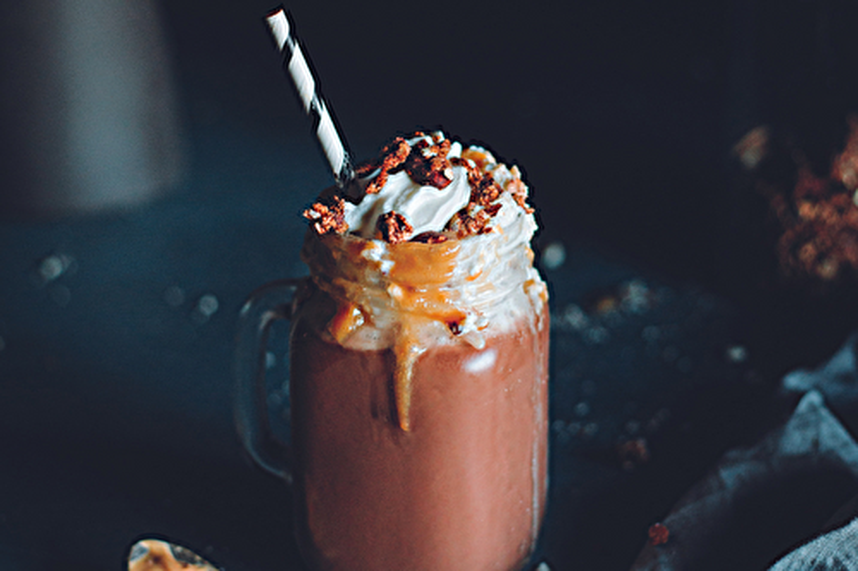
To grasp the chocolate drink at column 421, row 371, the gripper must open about 8 centimeters.
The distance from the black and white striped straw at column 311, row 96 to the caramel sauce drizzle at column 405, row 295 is 7 centimeters.
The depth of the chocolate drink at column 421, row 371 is 39 centimeters.
